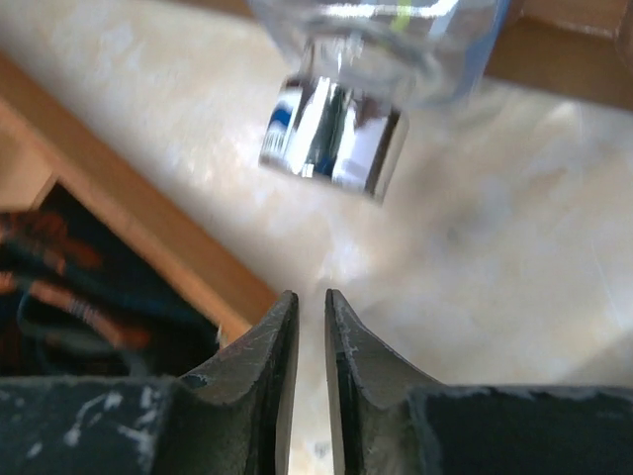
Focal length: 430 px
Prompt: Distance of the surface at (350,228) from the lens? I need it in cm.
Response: 17.0 centimeters

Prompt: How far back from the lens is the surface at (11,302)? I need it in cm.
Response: 13.3 centimeters

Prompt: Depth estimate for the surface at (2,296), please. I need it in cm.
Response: 13.0 centimeters

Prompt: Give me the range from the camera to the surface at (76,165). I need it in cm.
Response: 14.2 centimeters

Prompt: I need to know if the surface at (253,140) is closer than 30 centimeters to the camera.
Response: yes

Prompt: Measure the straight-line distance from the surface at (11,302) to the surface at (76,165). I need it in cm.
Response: 4.8 centimeters

